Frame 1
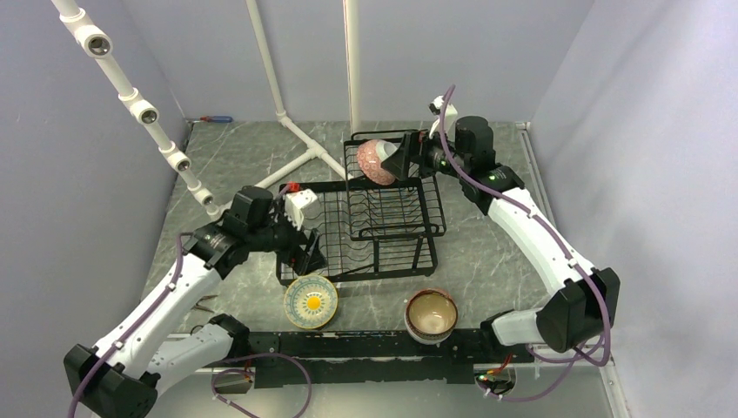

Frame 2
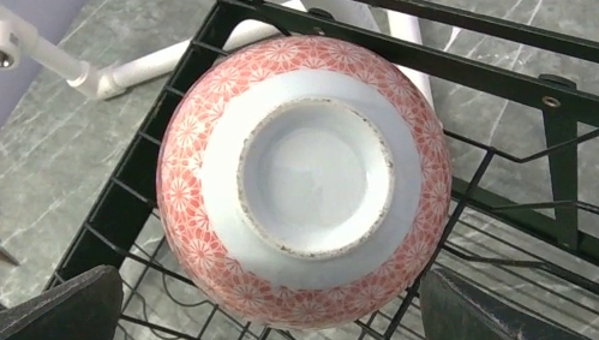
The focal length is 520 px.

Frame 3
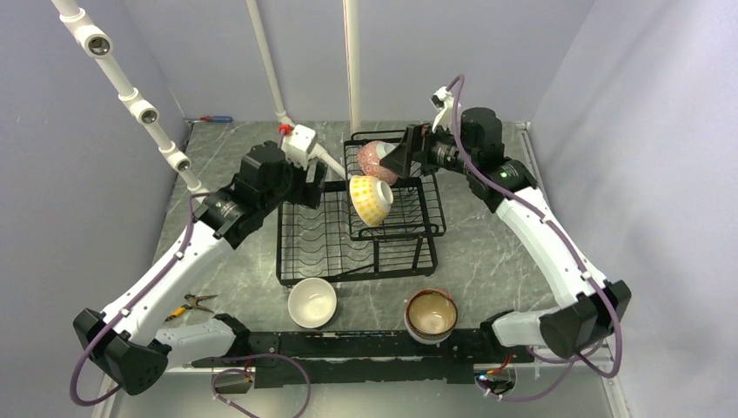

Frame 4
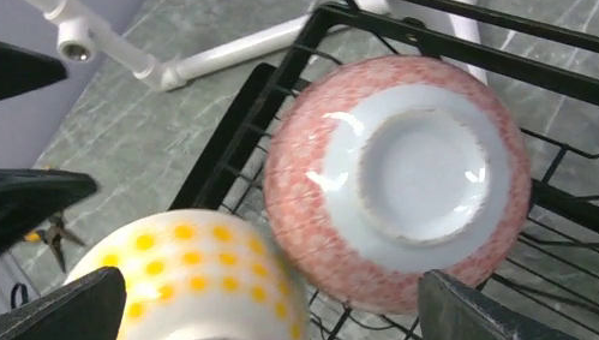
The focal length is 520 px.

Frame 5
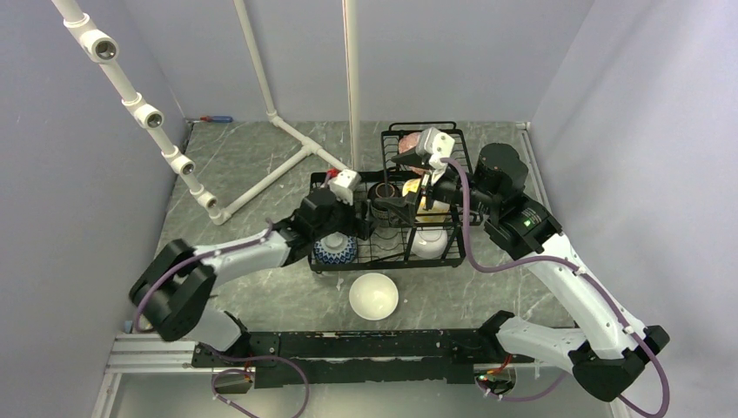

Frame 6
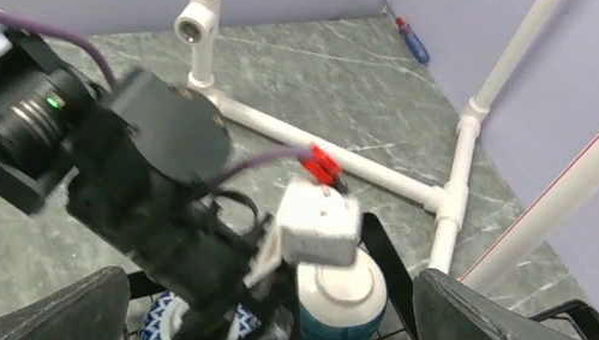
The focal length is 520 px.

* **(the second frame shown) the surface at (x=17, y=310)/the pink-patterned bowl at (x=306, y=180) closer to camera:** surface at (x=17, y=310)
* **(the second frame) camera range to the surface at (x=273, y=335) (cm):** 44
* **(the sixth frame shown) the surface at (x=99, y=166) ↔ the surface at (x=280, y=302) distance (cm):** 13
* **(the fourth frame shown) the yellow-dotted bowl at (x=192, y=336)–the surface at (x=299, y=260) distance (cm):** 6
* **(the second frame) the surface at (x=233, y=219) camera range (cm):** 16
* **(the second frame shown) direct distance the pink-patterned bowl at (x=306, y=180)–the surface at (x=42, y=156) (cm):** 60
